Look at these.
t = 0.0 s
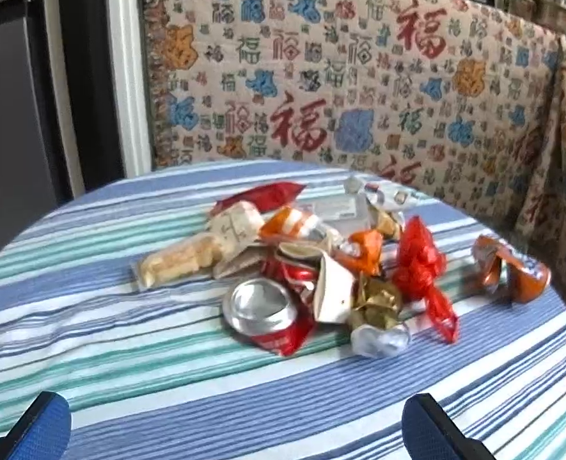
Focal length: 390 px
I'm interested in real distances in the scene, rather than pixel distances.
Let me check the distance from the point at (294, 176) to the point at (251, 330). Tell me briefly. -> Best guess: 353 mm.
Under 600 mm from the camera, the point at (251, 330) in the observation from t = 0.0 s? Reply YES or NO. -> YES
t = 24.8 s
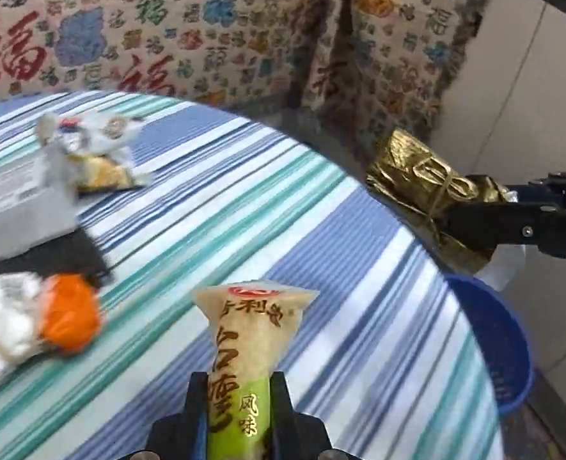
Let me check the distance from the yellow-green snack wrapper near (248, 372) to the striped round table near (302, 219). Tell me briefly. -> My estimate is 209 mm.
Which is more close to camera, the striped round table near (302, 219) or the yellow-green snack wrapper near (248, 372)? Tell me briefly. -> The yellow-green snack wrapper, it seems.
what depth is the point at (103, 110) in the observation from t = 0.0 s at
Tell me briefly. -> About 651 mm from the camera.
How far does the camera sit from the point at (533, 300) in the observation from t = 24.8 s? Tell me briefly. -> Depth: 655 mm.
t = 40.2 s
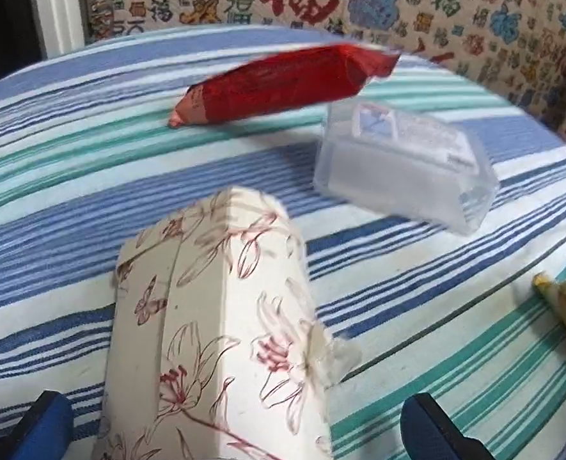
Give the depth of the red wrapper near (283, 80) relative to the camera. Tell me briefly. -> Somewhere near 182 mm.
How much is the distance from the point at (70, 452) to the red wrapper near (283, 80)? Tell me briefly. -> Just about 177 mm.
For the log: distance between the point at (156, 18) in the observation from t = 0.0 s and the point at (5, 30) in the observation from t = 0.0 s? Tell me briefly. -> It's about 296 mm.
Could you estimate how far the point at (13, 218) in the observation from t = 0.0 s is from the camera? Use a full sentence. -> The camera is 740 mm from the point at (13, 218) in the observation from t = 0.0 s.
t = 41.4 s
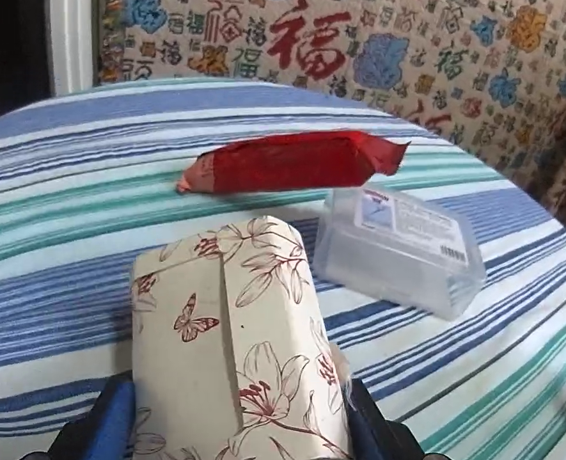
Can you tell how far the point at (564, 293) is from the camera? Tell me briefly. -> Somewhere near 247 mm.
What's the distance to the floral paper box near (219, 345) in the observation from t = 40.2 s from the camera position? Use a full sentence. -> The floral paper box near (219, 345) in the observation from t = 40.2 s sits about 86 mm away.
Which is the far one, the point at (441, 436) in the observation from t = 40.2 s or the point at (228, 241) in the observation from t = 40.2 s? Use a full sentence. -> It's the point at (228, 241) in the observation from t = 40.2 s.
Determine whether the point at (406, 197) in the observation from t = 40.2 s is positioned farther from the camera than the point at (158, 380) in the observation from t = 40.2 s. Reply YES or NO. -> YES
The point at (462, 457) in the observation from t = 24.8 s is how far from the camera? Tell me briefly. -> 191 mm or so.
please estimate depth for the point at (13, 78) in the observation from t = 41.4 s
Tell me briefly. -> I'd say 406 mm.
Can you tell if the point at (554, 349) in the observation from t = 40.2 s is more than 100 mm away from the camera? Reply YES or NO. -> YES
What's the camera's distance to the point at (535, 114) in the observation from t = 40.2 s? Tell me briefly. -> I'd say 734 mm.
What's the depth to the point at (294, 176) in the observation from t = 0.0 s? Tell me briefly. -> It's 609 mm away.
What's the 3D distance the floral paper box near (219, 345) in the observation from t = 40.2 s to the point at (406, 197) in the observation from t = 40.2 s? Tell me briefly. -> Just about 124 mm.
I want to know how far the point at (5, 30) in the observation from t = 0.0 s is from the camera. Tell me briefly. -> Estimated at 541 mm.
